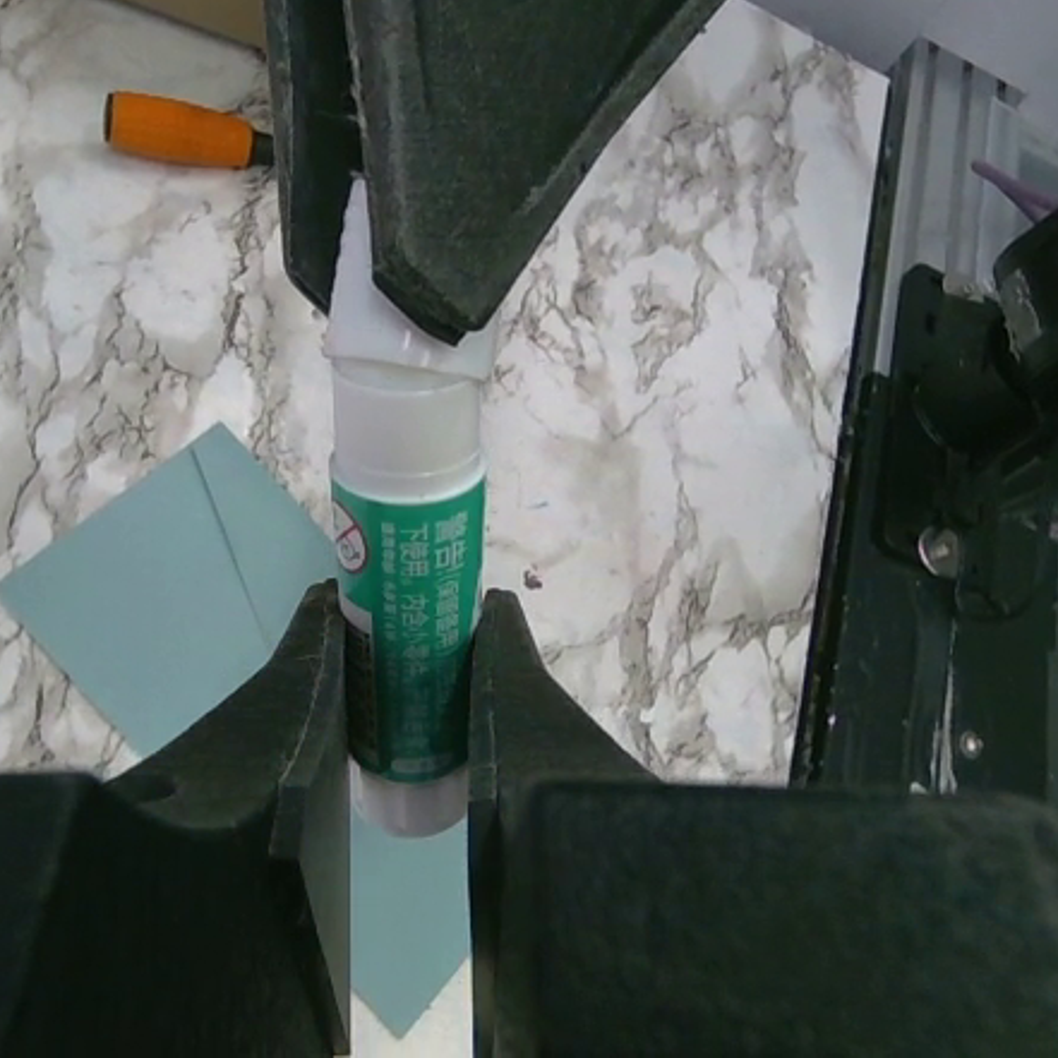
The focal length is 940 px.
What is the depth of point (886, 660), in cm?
45.9
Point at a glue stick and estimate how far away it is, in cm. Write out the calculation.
Location: (406, 464)
Edge pixels: (334, 508), (483, 508)
Apparent span = 483 - 334 = 149 px
Physical span ≈ 1.8 cm
Distance = focal length × physical span / apparent span = 940 × 1.8 / 149 = 11.4 cm
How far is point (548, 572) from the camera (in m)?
0.423
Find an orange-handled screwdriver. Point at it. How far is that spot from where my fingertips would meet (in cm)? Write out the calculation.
Where the fingertips would meet: pixel (423, 613), depth ≈ 14.9 cm
Orange-handled screwdriver: pixel (157, 128), depth ≈ 41.9 cm
Forward = object depth - fingertip depth = 41.9 - 14.9 = 27.0 cm
Right of the fingertips ≈ -13.2 cm
Down from the fingertips ≈ -18.3 cm
Distance = √(forward² + right² + down²) = √(27.0² + (-13.2)² + (-18.3)²) = 35.2 cm
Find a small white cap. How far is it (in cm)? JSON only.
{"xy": [413, 812], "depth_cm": 3.9}
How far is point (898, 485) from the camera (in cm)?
49.3
